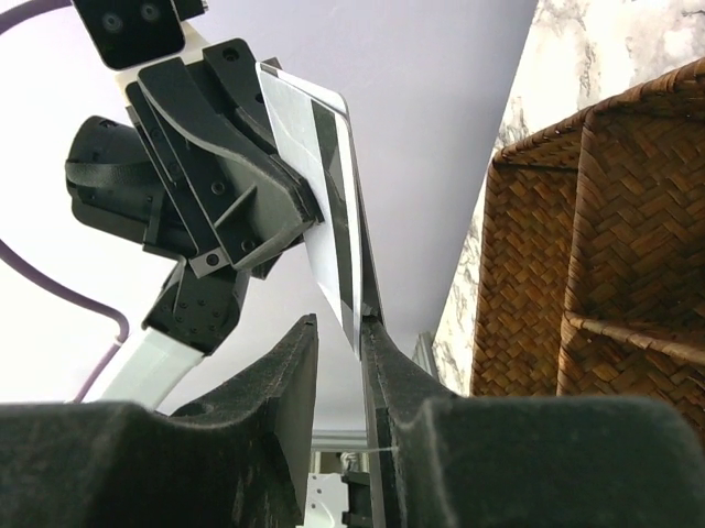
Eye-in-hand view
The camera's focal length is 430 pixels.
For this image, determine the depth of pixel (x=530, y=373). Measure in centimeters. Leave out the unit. 30.8
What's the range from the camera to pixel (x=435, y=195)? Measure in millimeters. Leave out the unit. 590
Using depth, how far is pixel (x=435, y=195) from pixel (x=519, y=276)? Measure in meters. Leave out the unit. 0.306
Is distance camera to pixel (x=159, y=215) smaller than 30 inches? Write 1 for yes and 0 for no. 1
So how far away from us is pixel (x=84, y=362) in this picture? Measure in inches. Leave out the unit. 28.5
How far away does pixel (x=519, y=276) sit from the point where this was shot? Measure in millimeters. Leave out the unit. 302
